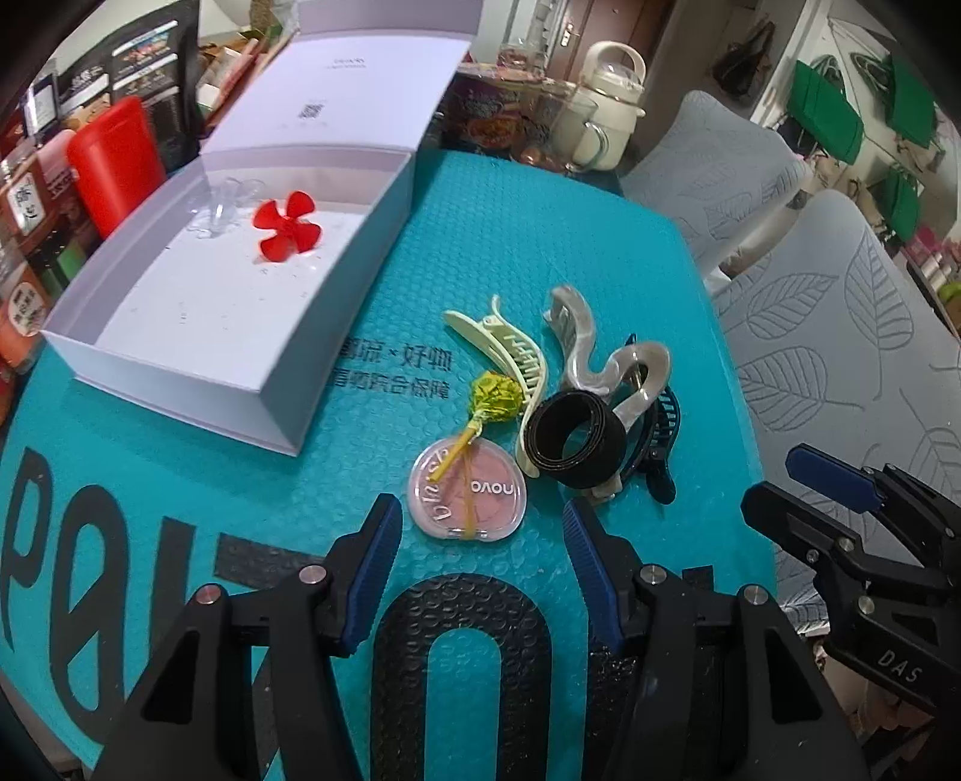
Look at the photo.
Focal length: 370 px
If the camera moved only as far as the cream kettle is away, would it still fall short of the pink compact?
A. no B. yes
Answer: A
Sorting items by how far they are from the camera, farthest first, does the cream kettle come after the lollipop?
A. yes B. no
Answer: B
